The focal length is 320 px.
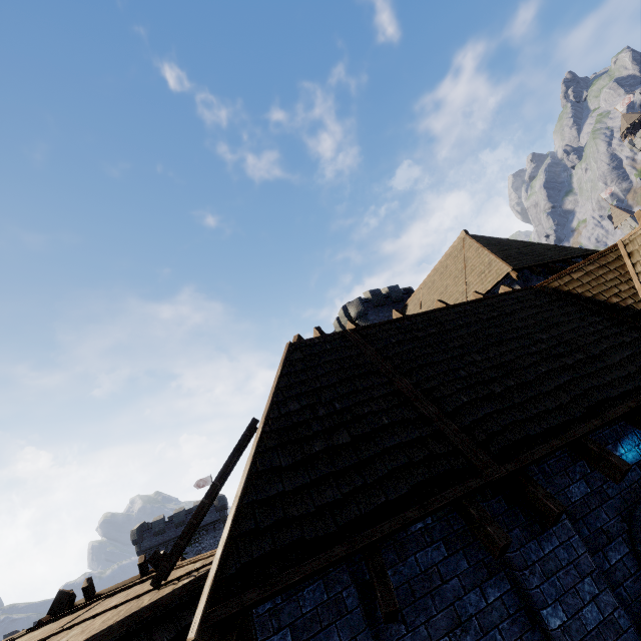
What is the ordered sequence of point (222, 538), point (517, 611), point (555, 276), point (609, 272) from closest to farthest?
point (222, 538) < point (517, 611) < point (609, 272) < point (555, 276)

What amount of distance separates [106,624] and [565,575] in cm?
558

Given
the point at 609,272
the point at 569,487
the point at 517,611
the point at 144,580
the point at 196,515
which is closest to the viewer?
the point at 517,611

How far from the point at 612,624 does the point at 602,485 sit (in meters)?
1.70

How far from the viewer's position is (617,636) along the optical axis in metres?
3.57

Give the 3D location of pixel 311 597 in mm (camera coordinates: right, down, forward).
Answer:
(-84, 2747, 3180)

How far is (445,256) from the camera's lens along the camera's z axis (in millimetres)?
23688

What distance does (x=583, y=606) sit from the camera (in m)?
3.65

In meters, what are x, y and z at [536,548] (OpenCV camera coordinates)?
(2.60, 2.74, 3.86)

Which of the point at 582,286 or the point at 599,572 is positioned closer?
the point at 599,572

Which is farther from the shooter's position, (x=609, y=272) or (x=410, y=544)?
(x=609, y=272)

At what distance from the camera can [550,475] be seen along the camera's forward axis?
4.60m

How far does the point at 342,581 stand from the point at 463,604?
1496 mm

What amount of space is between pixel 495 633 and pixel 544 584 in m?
0.78

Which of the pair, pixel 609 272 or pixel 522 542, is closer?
pixel 522 542

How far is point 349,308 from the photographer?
3123 centimetres

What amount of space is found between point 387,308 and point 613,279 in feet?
78.2

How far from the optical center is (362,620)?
317 centimetres

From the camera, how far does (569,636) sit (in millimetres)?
3475

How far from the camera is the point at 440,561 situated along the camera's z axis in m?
3.76

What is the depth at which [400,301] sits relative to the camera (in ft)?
107

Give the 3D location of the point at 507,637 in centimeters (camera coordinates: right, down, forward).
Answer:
(205, 349, 353)

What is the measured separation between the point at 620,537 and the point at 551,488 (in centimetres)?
103
